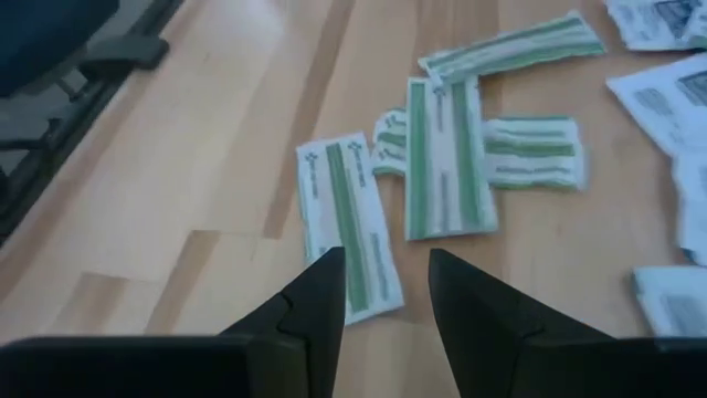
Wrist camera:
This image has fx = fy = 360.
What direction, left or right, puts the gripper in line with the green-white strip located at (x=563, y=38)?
That's right.
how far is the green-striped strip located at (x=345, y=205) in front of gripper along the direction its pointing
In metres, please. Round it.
0.05 m.
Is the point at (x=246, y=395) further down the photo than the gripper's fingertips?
Yes.
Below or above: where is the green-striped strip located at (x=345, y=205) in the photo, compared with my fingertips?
In the photo, the green-striped strip located at (x=345, y=205) is above the fingertips.
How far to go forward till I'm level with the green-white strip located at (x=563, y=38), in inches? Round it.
It's 4 in.
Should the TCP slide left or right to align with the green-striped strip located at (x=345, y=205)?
I'm going with left.
